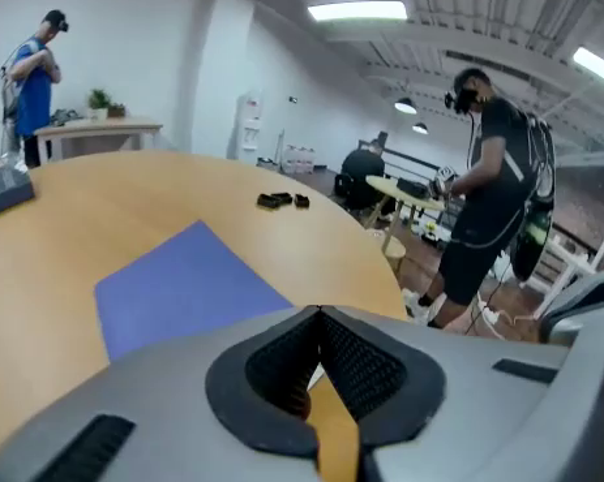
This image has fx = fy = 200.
Q: Judging by depth only, is point (249,176) nearer to the viewer than point (347,99)? Reply YES or NO.
A: YES
Q: Could you estimate how far point (198,138) is from the camera? Reply in plain English.
A: From the lens, point (198,138) is about 2.19 m away.
Q: Compared with point (378,104), is point (478,331) farther from the camera? Reply YES or NO.
A: NO
Q: Give the depth of point (317,284) relative to the camera. Reply in plain English.
A: Seen from the camera, point (317,284) lies at a depth of 0.28 m.
Q: Point (305,252) — depth? Reply in plain English.
A: The depth of point (305,252) is 0.33 m.
